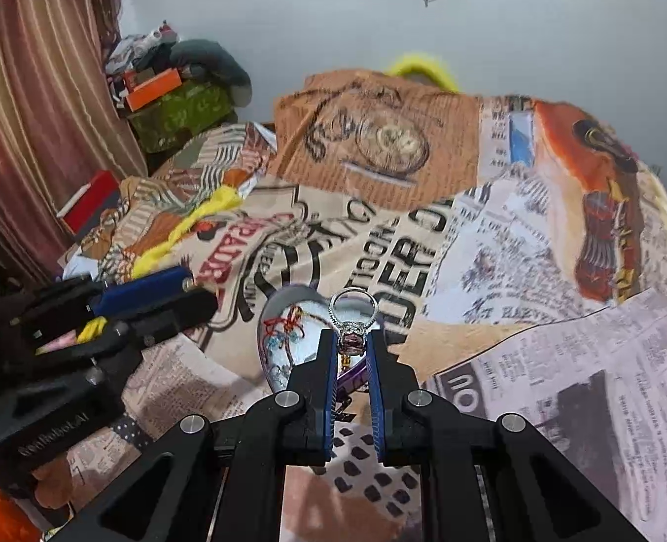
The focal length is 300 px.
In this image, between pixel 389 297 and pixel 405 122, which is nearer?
pixel 389 297

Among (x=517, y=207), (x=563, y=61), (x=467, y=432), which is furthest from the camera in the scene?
(x=563, y=61)

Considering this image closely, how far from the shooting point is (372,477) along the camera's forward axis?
14.2 cm

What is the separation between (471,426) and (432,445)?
0.015 metres

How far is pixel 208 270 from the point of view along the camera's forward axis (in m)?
0.300

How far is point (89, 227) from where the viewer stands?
77.9 cm

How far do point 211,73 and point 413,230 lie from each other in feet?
4.852

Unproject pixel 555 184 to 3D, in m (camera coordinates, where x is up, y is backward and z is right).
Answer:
(0.118, -0.323, 0.303)

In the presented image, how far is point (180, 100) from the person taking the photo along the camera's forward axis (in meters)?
1.154

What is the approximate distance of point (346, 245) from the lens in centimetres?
29.3

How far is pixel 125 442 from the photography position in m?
0.195

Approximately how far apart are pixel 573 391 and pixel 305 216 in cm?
40.3

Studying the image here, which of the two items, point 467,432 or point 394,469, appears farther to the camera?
point 394,469

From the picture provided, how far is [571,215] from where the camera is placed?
286 millimetres

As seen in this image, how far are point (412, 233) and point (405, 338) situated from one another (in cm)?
10.8

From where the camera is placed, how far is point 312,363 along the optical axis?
3.80 inches

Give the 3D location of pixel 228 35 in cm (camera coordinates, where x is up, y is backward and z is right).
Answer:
(119.8, -114.4, -55.5)

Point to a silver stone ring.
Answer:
(354, 319)
